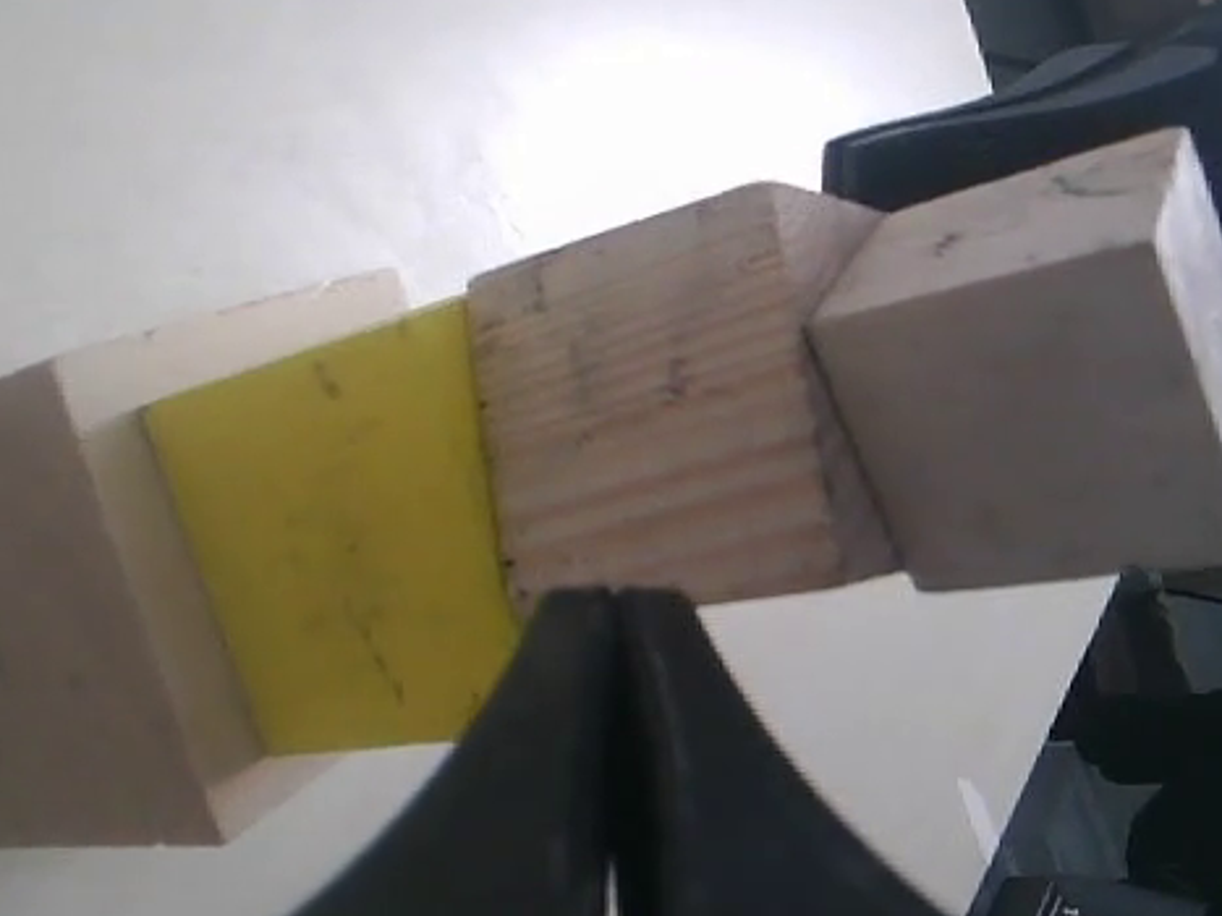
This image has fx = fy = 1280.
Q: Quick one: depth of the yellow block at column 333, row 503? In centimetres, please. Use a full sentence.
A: The distance between the lens and the yellow block at column 333, row 503 is 18.6 cm.
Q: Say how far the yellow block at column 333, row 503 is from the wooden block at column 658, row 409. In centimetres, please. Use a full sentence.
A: Between the yellow block at column 333, row 503 and the wooden block at column 658, row 409, the distance is 5.6 cm.
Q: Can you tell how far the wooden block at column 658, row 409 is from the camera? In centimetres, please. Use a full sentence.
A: Along the camera's viewing axis, the wooden block at column 658, row 409 is 15.8 cm out.
